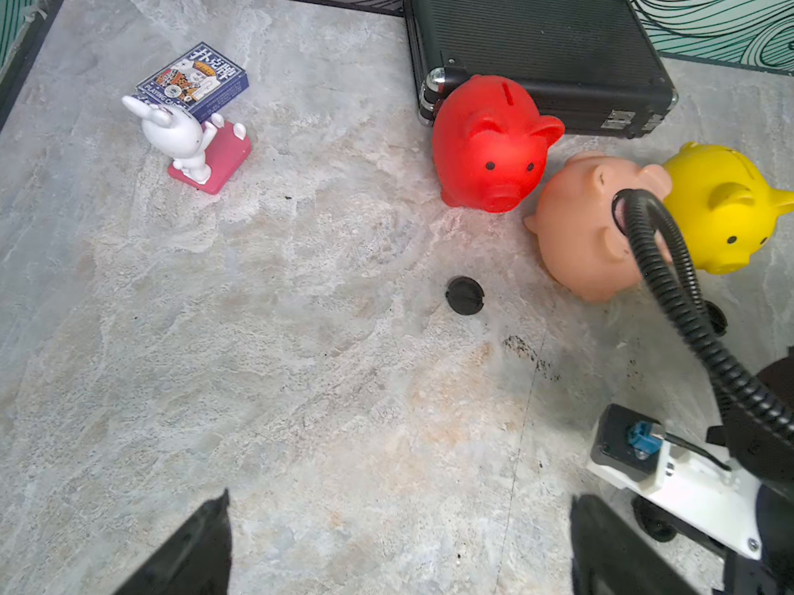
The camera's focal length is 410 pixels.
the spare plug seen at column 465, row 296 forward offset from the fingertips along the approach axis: 27 cm.
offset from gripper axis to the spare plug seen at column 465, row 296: Right: 6 cm, down: 10 cm.
